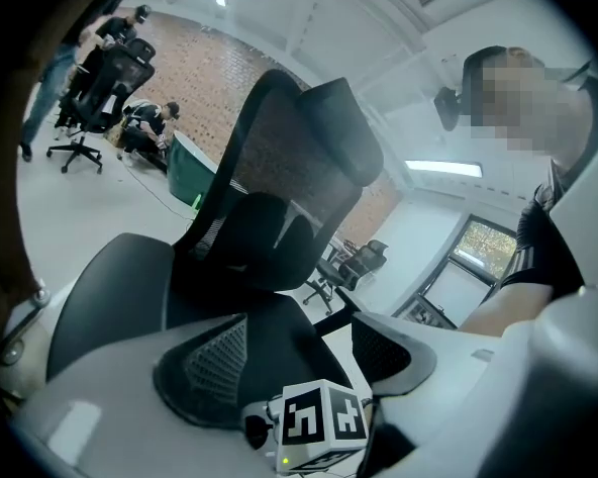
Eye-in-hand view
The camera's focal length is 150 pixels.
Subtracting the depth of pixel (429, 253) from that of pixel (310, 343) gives -1.5 meters.
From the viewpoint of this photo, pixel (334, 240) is 2.5 meters away.
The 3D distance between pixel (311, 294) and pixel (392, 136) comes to 2.8 meters.
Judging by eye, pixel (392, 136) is 2.0 meters from the camera.
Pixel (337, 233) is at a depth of 3.0 meters.
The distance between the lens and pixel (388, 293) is 2.2 meters.
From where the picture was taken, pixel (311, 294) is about 1.9 meters away.
